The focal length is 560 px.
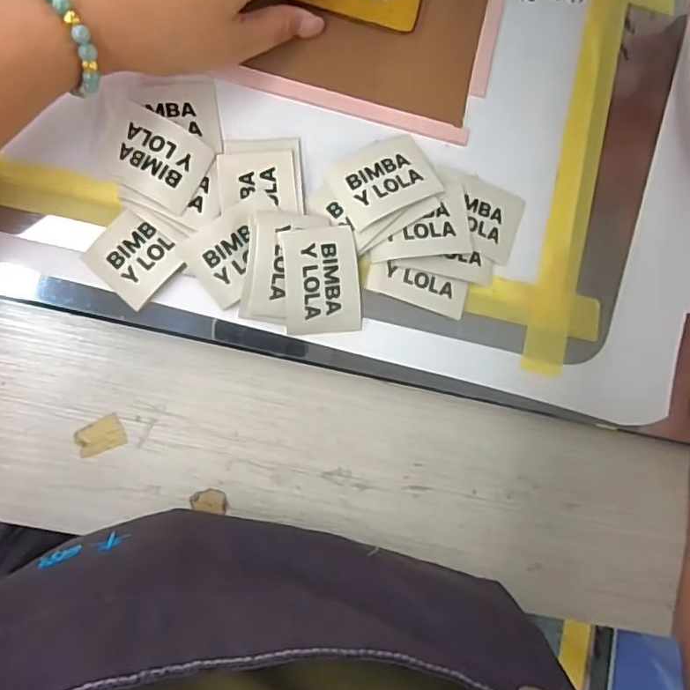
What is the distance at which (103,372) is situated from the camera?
0.302 metres

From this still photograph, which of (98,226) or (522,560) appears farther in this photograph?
(522,560)

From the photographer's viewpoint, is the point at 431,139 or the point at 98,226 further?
the point at 431,139

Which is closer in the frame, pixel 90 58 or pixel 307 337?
pixel 90 58

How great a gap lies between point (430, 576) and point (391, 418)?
0.086 meters

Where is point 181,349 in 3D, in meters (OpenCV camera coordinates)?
(-0.092, 0.001, 0.311)

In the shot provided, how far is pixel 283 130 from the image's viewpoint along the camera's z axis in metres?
0.302

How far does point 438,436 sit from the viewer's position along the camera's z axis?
0.339 metres

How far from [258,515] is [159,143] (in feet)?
0.680

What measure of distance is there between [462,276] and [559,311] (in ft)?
0.202

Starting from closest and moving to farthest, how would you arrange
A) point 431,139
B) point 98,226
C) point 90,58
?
point 90,58, point 98,226, point 431,139

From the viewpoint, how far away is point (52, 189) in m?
0.276

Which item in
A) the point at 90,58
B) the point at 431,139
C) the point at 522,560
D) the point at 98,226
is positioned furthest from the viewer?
the point at 522,560

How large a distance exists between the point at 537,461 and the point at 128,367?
0.243 metres

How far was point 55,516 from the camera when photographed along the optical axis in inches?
11.79

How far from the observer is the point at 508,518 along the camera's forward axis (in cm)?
34.9

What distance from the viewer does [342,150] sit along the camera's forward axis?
30.6 centimetres

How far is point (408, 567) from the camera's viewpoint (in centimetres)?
28.5

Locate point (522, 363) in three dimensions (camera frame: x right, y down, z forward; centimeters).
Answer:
(9.8, 0.8, 32.9)

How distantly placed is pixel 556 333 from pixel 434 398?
78 mm

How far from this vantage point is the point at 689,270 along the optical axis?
0.351 metres

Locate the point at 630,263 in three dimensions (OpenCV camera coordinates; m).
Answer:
(0.167, -0.050, 0.342)

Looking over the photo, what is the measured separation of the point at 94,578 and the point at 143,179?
0.600ft
